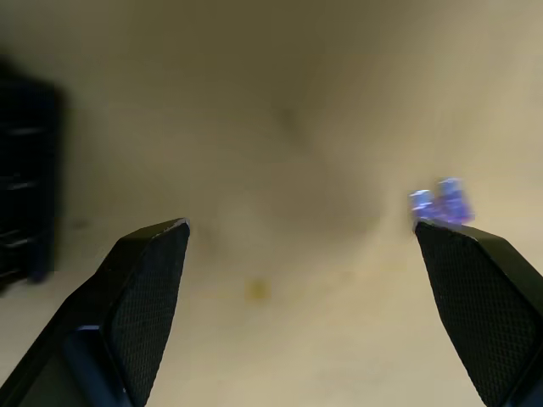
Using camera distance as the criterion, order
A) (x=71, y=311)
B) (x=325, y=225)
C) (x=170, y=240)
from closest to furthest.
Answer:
(x=71, y=311), (x=170, y=240), (x=325, y=225)

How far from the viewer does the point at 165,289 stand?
8.1 cm

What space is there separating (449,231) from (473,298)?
0.058 feet

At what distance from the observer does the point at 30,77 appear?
0.084 meters

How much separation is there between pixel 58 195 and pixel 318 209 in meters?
0.080

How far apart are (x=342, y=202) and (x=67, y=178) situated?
84mm

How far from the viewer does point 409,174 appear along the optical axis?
0.356 feet

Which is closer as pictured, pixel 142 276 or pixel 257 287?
pixel 142 276

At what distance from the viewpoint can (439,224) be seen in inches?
3.68

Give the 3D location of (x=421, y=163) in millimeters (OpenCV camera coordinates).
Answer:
(48, -12, 107)

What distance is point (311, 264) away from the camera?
120 millimetres

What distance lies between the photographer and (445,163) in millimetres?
109

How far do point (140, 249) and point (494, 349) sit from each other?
0.076 metres

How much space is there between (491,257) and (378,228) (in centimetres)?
4.8

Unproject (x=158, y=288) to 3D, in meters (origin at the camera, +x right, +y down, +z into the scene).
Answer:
(-0.026, 0.020, 0.076)

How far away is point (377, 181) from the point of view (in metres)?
0.108

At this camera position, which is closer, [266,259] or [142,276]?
[142,276]

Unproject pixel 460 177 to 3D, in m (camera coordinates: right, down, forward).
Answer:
(0.064, -0.008, 0.112)

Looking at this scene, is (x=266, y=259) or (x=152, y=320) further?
(x=266, y=259)

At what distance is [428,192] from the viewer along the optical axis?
112 millimetres

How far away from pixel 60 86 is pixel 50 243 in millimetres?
48

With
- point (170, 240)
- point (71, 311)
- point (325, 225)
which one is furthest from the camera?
point (325, 225)

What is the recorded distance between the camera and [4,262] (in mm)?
93
